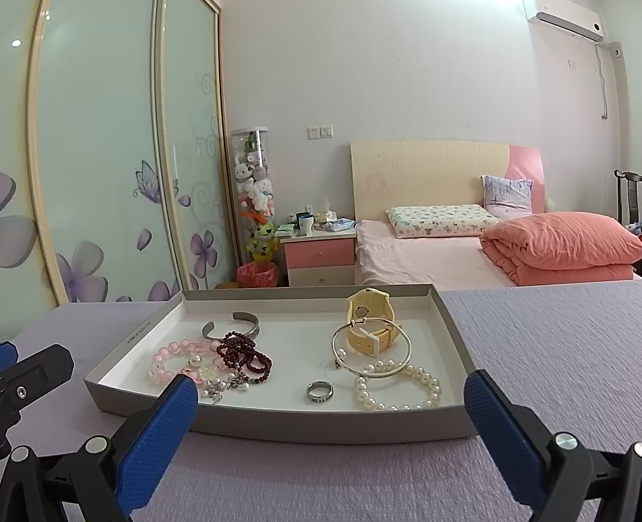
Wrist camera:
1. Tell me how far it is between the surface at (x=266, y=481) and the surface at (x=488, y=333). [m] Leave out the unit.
0.265
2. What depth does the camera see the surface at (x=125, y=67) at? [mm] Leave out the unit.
1006
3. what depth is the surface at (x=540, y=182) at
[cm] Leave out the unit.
198.8
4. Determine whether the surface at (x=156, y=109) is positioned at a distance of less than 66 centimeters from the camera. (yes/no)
no
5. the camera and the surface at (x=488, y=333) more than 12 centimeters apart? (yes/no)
yes
